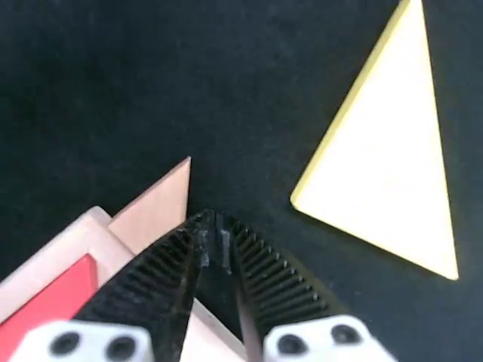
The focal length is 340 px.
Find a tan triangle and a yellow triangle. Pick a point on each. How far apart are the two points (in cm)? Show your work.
Tan triangle: pixel (156, 211), depth ~ 12.9 cm
Yellow triangle: pixel (373, 181), depth ~ 13.3 cm
Gap in the image plane ~ 8.4 cm
Depth gap = 13.3 - 12.9 = 0.4 cm
Straight-line distance = sqrt(gap in the image plane**2 + depth gap**2) = sqrt(8.4**2 + 0.4**2) = 8.4 cm
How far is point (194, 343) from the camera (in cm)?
14.5
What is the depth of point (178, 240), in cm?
11.1
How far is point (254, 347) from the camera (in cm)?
8.4
